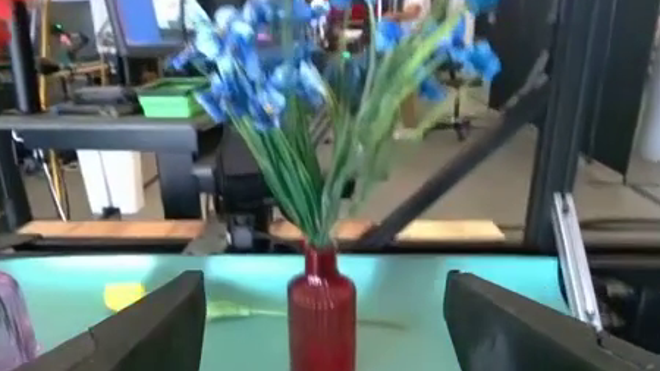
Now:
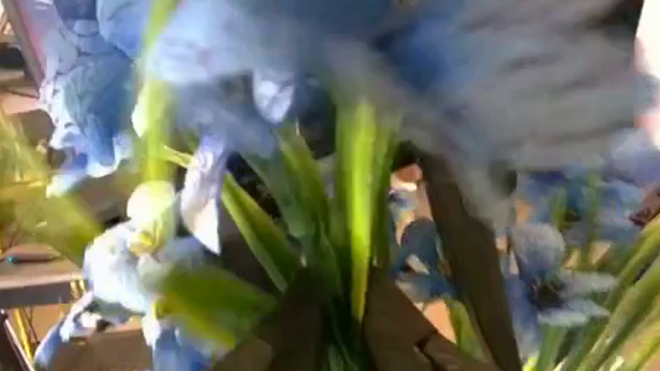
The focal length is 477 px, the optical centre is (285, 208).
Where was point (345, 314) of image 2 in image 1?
on the gripper
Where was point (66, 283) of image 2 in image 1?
[101, 132]
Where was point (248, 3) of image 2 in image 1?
out of view
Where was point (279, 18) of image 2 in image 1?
out of view
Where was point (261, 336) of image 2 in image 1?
on the gripper
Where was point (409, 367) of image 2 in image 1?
on the gripper
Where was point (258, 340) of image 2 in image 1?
on the gripper
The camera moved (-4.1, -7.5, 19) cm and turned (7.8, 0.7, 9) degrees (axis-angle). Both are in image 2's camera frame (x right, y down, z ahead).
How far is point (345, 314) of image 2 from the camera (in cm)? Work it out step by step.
Same point in image 1: it moves with the camera, so can't triangulate
Depth by eye ≈ 8.9 cm
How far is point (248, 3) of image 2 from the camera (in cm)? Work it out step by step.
Same point in image 1: out of view, so can't triangulate
Depth by eye ≈ 8.8 cm
